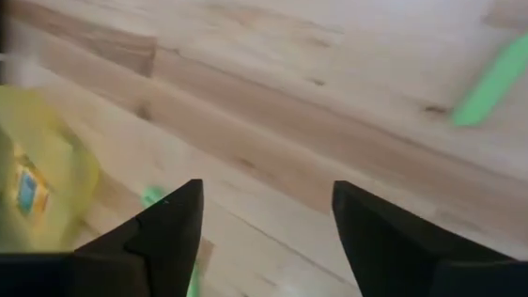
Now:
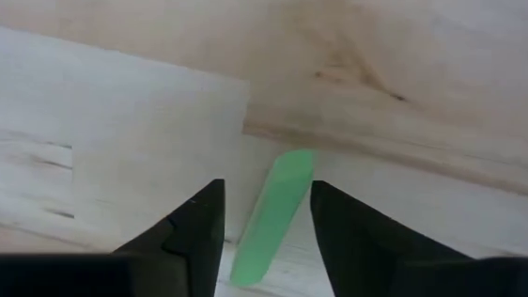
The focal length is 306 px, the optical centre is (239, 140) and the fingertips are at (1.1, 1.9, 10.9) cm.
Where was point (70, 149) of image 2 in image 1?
[342, 35]
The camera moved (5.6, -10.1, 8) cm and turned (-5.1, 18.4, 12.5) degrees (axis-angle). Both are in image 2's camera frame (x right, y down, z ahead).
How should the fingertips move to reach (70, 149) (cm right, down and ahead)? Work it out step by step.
Same point in image 1: (342, 35)
Lens distortion: small
Without the rotation = (342, 35) rotated by (5.1, -18.4, -12.5) degrees = (215, -1)
Disparity in y = -1 - 149 = -150 px
Pixels from centre = -1 - 140 = -141 px
Depth = (focal length * move down - pixels from centre * move ahead) / disparity = (306 * (-10.1) - (-141) * 8) / (-150) = (-3090.6 - (-1128)) / (-150) = -1962.6 / (-150) = 13.1 cm
Right of the camera = (x - centre x) * depth / focal length = (70 - 239) * 13.1 / 306 = -7.2 cm
Down from the camera = (y - centre y) * depth / focal length = (149 - 140) * 13.1 / 306 = 0.4 cm
Offset = (right, down, depth) - fingertips = (-7.2, 0.4, 13.1) - (1.1, 1.9, 10.9) = (-8.3, -1.5, 2.2) cm
Is that point where the fingertips would close? no
